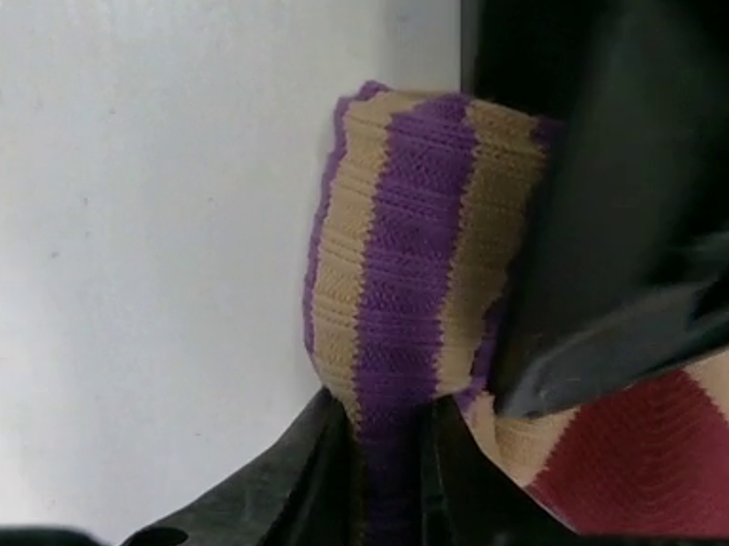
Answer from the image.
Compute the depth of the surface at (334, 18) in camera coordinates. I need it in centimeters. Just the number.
14.5
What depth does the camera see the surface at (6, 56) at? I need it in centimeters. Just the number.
14.5
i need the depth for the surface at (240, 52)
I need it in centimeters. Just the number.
14.6
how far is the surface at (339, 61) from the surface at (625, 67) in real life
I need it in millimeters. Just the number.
92
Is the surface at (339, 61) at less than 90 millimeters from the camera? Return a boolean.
False
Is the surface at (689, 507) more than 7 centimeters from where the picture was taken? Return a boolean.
True
